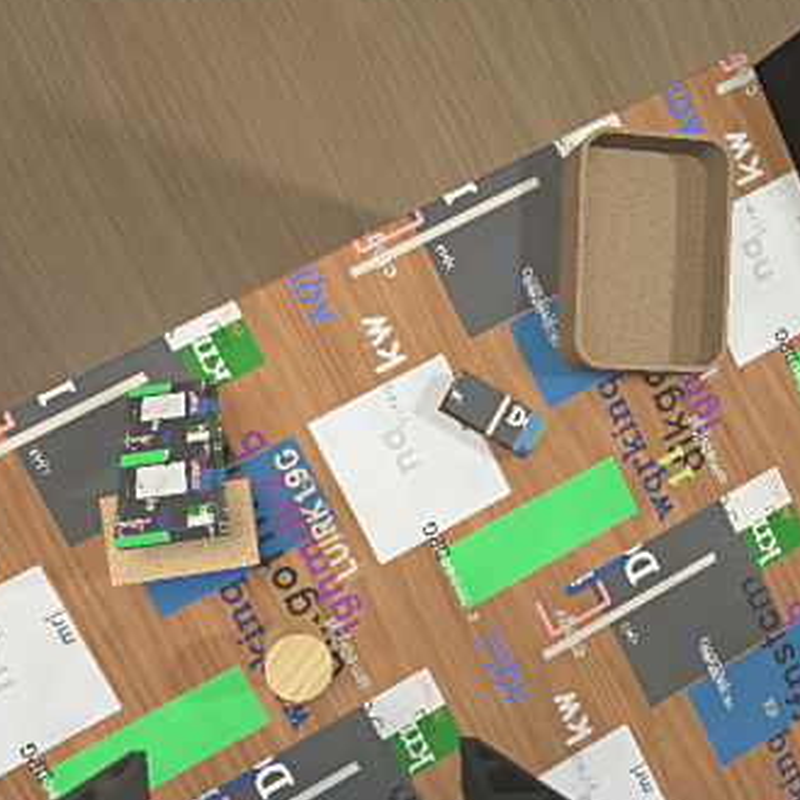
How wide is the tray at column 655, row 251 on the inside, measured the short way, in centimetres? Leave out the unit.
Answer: 8.1
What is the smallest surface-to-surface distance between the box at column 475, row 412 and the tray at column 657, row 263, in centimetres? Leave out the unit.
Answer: 3.4
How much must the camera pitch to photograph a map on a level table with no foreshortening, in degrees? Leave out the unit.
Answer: 12
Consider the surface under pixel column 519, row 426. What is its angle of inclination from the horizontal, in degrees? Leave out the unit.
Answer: 0
